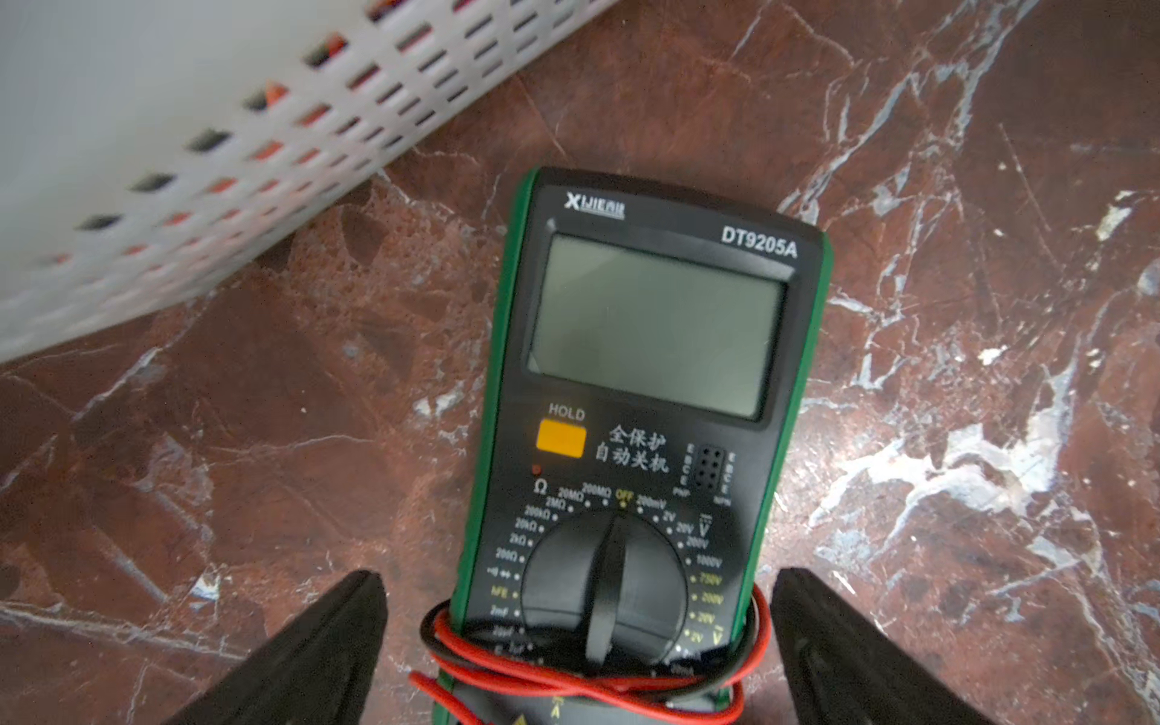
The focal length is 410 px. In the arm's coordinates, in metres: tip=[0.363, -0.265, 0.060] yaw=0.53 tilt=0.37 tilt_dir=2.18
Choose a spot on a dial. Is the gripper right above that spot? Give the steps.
Dial: pixel (606, 592)
Where the gripper would land: (578, 560)
Error right in the picture ≈ 0.008 m
Error up in the picture ≈ -0.007 m
Picture right, in the arm's axes = (cos(yaw), sin(yaw)) = (cos(0.53), sin(0.53)) = (0.863, 0.506)
Picture up, in the arm's axes = (-sin(yaw), cos(yaw)) = (-0.506, 0.863)
Move = error right × picture right + error up × picture up = 0.008 × (0.863, 0.506) + (-0.007) × (-0.506, 0.863) = (0.010, -0.002) m
Target = tip + move = (0.363, -0.265) + (0.010, -0.002) = (0.373, -0.267) m
Length of the move = √(0.010² + (-0.002)²) = 0.010 m
Lined up (within 0.02 m)? 0.010 < 0.02, so yes
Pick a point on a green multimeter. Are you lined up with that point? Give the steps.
Green multimeter: pixel (662, 293)
Where the gripper would land: (578, 560)
Error right in the picture ≈ 0.022 m
Error up in the picture ≈ 0.066 m
Picture right, in the arm's axes = (cos(yaw), sin(yaw)) = (cos(0.53), sin(0.53)) = (0.863, 0.506)
Picture up, in the arm's axes = (-sin(yaw), cos(yaw)) = (-0.506, 0.863)
Move = error right × picture right + error up × picture up = 0.022 × (0.863, 0.506) + 0.066 × (-0.506, 0.863) = (-0.014, 0.068) m
Target = tip + move = (0.363, -0.265) + (-0.014, 0.068) = (0.349, -0.197) m
Length of the move = √((-0.014)² + 0.068²) = 0.069 m
Lined up (within 0.02 m)? 0.069 ≥ 0.02, so no
